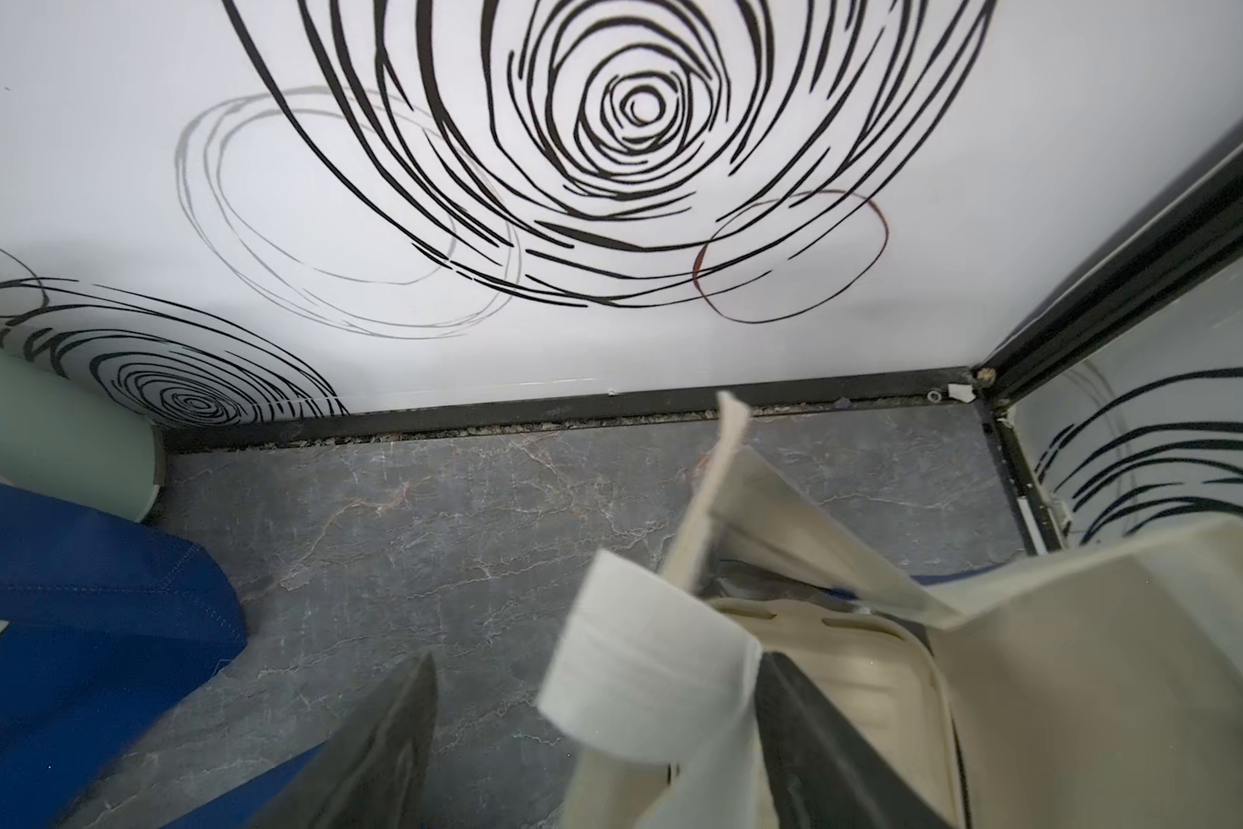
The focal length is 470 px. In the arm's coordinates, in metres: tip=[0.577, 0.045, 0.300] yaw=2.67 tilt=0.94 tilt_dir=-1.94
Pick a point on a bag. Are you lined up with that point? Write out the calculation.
Bag: at (91, 612)
Spot straight below the gripper: (651, 669)
Gap right in the image ≈ -0.350 m
Gap up in the image ≈ 0.027 m
Image right, in the arm's axes = (cos(yaw), sin(yaw)) = (cos(2.67), sin(2.67)) = (-0.891, 0.454)
Image up, in the arm's axes = (-sin(yaw), cos(yaw)) = (-0.454, -0.891)
Move = gap right * image right + gap up * image up = -0.350 * (-0.891, 0.454) + 0.027 * (-0.454, -0.891) = (0.300, -0.183) m
New position = tip + move = (0.577, 0.045) + (0.300, -0.183) = (0.877, -0.138) m
Distance to move = sqrt(0.300^2 + (-0.183)^2) = 0.351 m
Lined up (within 0.02 m)? 0.351 >= 0.02, so no
